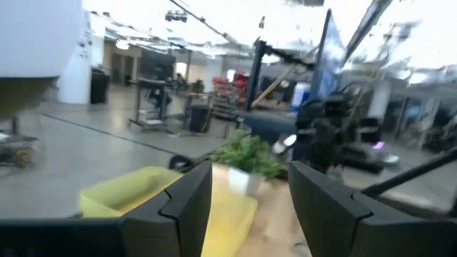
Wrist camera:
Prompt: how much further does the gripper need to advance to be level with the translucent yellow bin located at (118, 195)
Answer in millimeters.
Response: 240

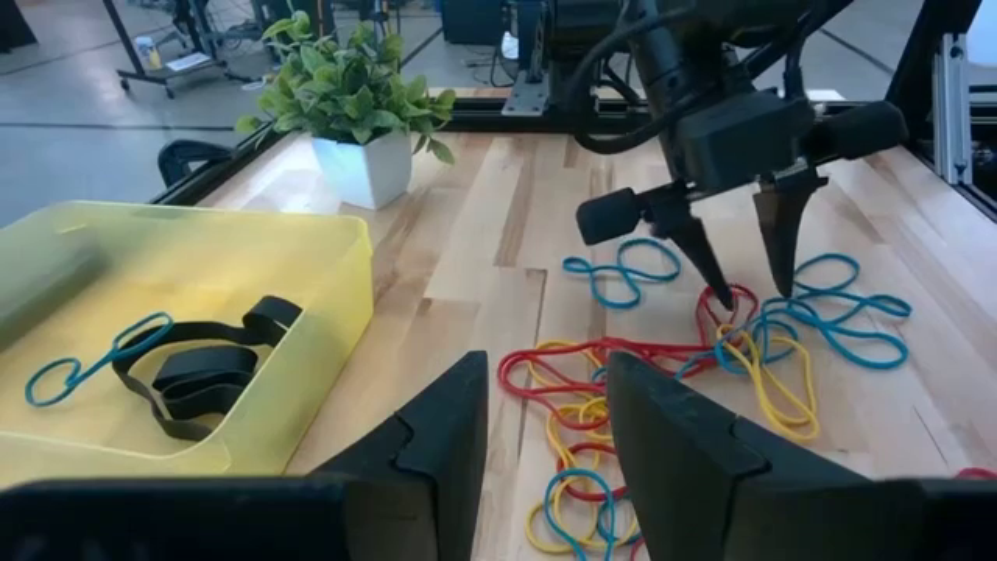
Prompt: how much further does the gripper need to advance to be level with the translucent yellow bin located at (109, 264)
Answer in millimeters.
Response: 275

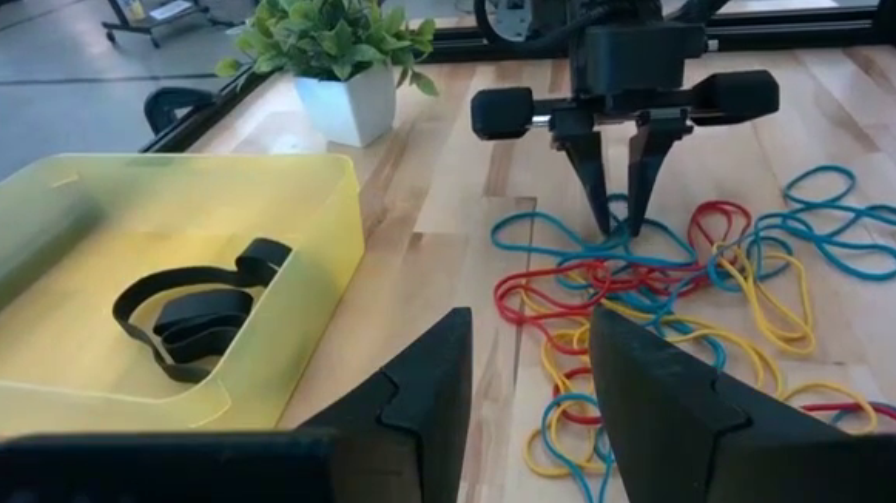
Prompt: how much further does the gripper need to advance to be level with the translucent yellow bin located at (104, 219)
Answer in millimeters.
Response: 277

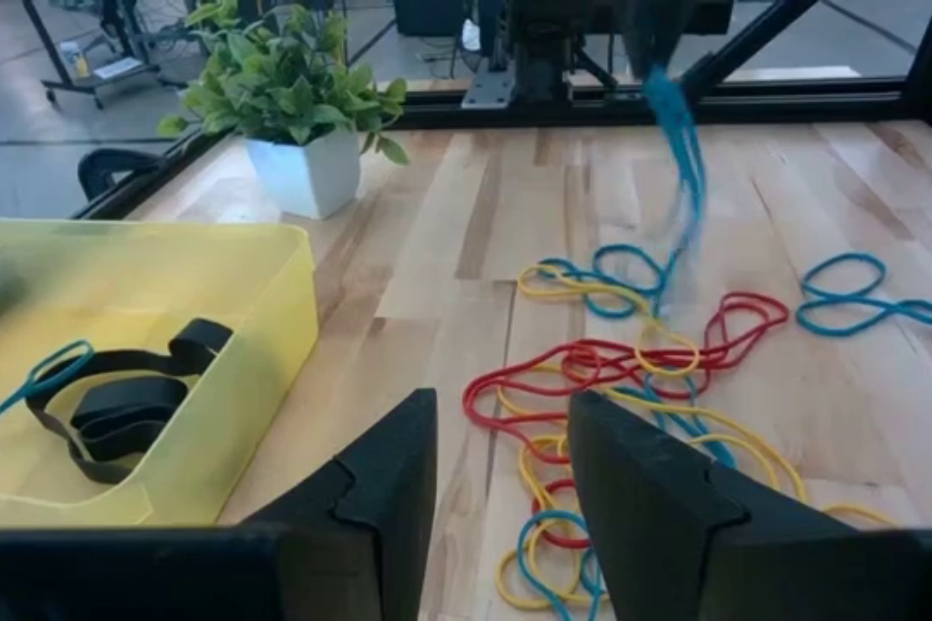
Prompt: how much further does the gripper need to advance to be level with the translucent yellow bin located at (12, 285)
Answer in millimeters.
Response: 270

